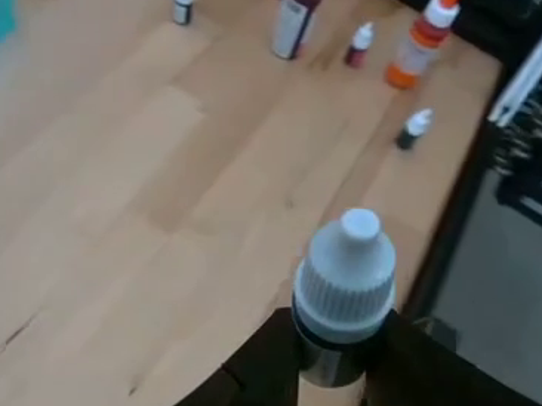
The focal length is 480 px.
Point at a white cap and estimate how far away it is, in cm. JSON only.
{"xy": [344, 285], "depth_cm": 8.2}
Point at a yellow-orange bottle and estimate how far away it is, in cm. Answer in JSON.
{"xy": [430, 31], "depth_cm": 46.5}
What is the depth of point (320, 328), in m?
0.089
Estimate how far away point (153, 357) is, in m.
0.339
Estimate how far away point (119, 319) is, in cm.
34.6
